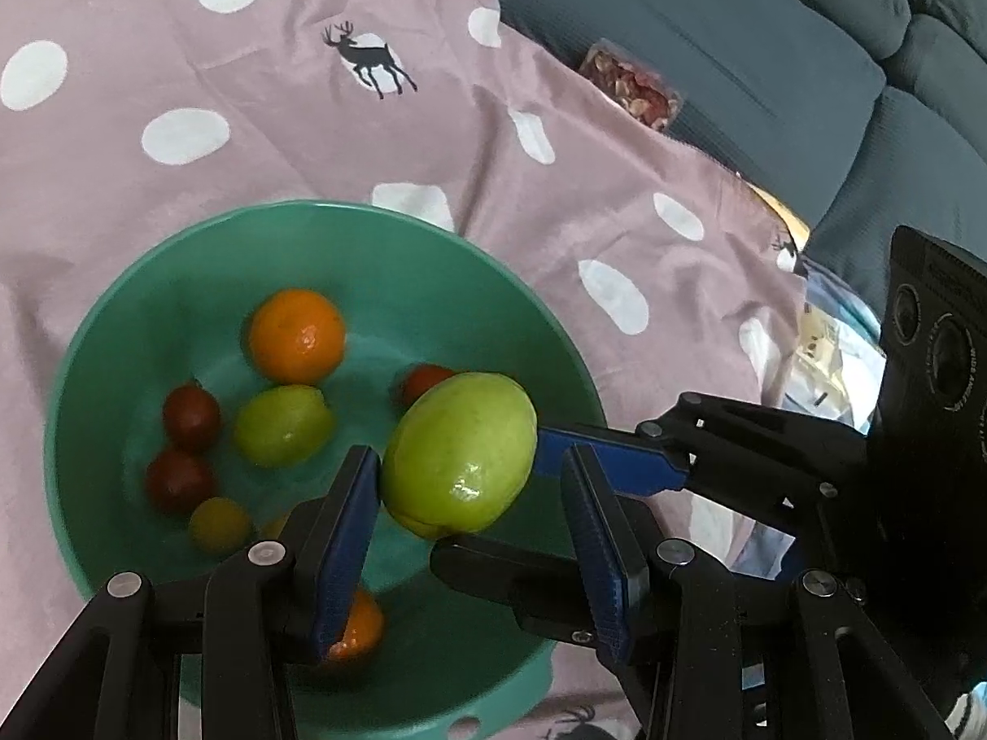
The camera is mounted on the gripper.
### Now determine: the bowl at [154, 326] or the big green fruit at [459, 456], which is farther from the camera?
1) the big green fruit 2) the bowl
2

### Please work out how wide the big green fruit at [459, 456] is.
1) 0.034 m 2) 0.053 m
1

